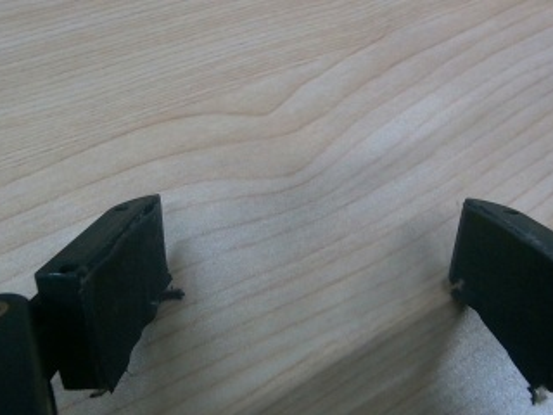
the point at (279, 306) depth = 10 centimeters.
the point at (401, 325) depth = 10 centimeters.
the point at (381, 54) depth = 14 centimeters.
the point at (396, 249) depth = 10 centimeters.
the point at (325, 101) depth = 13 centimeters.
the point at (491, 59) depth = 14 centimeters.
